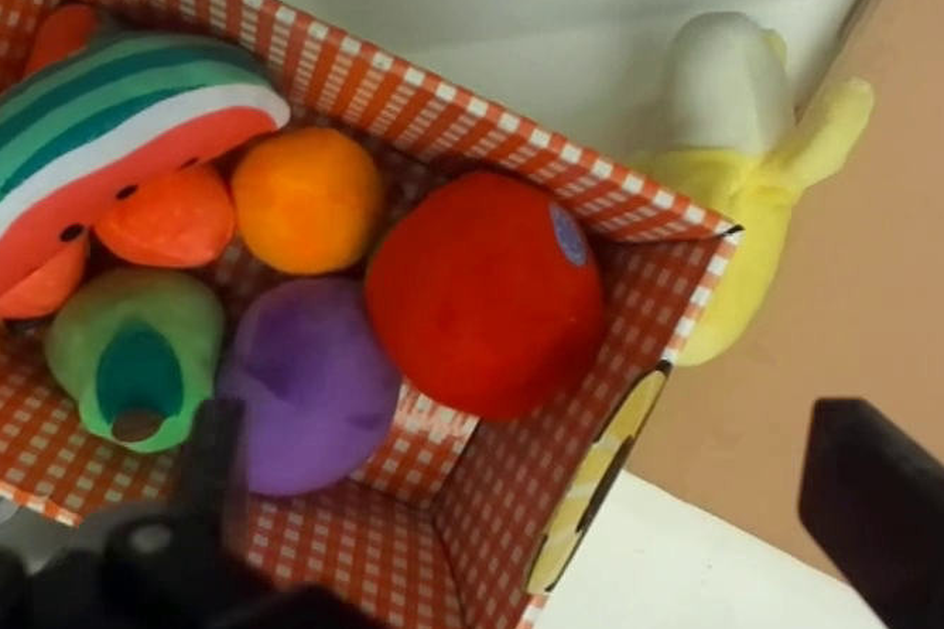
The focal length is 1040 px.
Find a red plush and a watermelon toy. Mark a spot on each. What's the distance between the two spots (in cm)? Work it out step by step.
Red plush: pixel (482, 274), depth ~ 32.6 cm
Watermelon toy: pixel (130, 112), depth ~ 31.1 cm
Difference in the image plane ~ 11.8 cm
Depth difference = 32.6 - 31.1 = 1.5 cm
Straight-line distance = sqrt(difference in the image plane**2 + depth difference**2) = sqrt(11.8**2 + 1.5**2) = 11.9 cm
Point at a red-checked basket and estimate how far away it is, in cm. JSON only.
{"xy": [420, 536], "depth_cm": 41.1}
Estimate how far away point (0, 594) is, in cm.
10.5
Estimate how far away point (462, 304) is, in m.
0.33
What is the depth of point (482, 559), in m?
0.38
